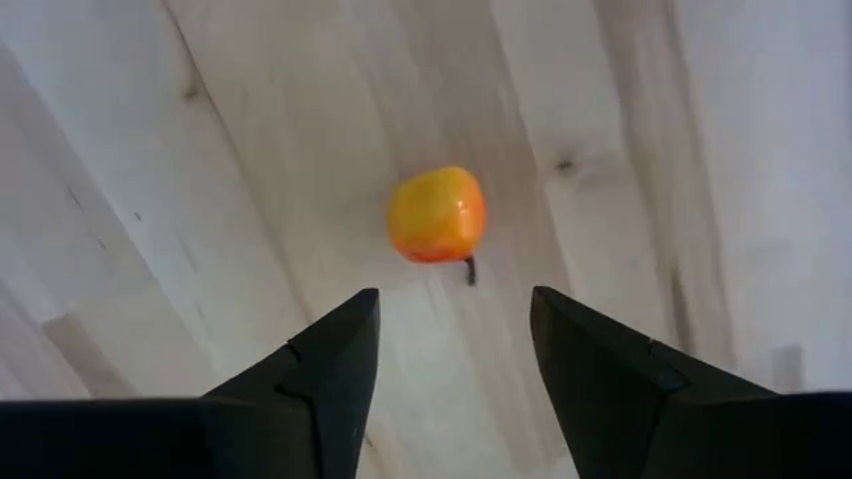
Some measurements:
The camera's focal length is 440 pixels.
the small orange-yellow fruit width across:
29 millimeters
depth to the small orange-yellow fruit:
122 millimeters
